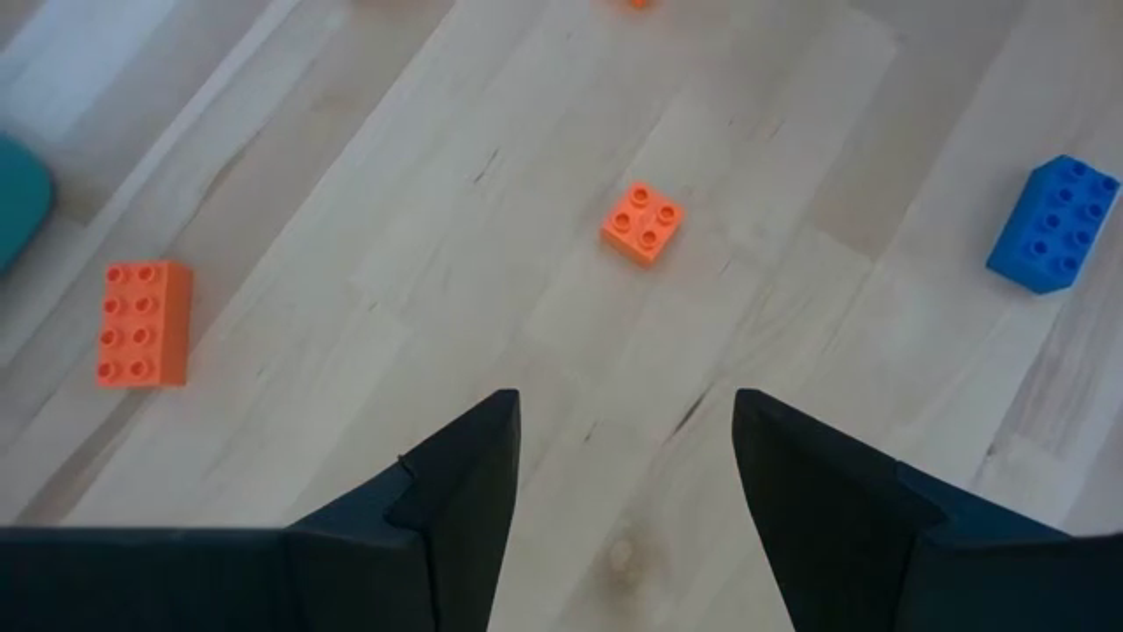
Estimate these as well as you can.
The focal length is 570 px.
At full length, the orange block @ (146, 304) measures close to 6.3 cm.
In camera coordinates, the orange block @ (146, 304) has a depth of 28.5 cm.
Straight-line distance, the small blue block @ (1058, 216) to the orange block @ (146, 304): 46.2 cm.
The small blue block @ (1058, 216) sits 28.2 cm from the camera.
